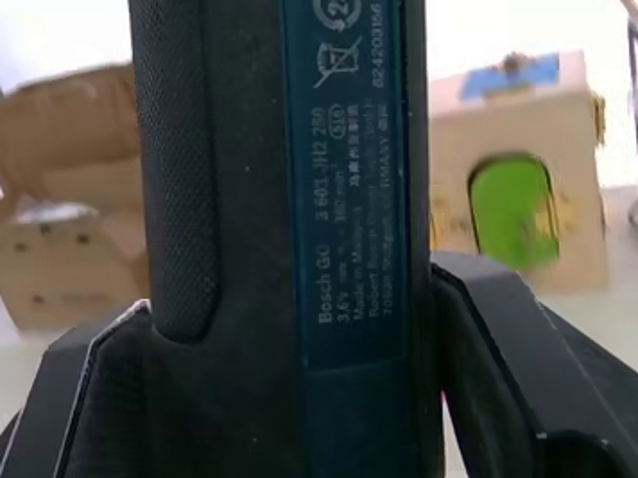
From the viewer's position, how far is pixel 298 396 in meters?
0.08

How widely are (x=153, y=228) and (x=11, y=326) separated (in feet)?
2.01

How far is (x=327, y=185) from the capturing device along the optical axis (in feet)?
0.24

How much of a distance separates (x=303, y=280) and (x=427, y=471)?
29mm

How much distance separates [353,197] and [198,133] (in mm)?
18

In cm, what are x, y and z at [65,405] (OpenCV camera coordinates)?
(-2.7, 1.8, 7.0)

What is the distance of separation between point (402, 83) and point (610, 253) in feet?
1.58

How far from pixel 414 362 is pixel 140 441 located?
3.5cm

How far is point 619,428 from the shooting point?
6.4 centimetres

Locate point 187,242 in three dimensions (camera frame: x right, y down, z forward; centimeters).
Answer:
(-1.5, 0.0, 7.7)

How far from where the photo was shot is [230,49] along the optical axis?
0.07 meters

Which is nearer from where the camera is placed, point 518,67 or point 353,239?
point 353,239

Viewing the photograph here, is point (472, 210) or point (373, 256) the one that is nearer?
point (373, 256)

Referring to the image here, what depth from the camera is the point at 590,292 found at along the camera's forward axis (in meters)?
0.50

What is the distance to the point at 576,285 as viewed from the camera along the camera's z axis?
1.524 ft

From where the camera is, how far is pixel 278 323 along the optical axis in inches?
2.98

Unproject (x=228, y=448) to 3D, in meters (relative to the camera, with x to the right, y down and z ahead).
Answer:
(-0.010, 0.024, 0.079)

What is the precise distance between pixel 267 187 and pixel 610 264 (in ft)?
1.59

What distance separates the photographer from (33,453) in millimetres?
64

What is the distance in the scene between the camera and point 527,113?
426 mm

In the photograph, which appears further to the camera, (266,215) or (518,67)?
(518,67)
